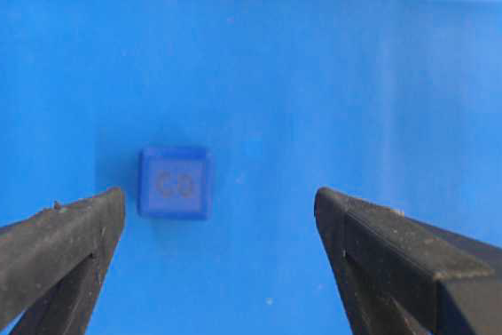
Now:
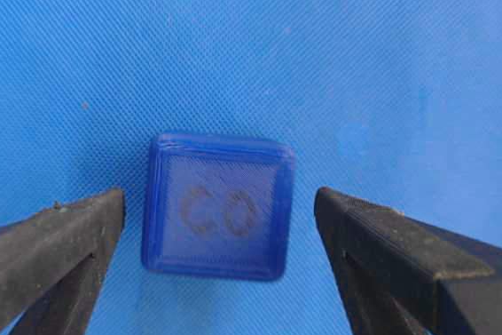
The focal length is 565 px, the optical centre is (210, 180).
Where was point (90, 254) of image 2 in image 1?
on the gripper
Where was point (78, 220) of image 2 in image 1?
on the gripper
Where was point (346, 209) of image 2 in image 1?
on the gripper
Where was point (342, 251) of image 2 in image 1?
on the gripper
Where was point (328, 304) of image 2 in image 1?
[238, 251]
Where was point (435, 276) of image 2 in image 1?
on the gripper
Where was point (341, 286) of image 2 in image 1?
on the gripper
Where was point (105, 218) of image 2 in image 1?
on the gripper
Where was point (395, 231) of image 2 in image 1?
on the gripper
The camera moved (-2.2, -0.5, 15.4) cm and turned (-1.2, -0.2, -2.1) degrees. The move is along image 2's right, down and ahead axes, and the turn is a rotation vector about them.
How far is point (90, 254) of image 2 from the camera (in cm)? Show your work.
Same point in image 1: it moves with the camera, so can't triangulate
Depth ≈ 14.1 cm
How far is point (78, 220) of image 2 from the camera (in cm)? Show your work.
Same point in image 1: it moves with the camera, so can't triangulate
Depth ≈ 12.9 cm
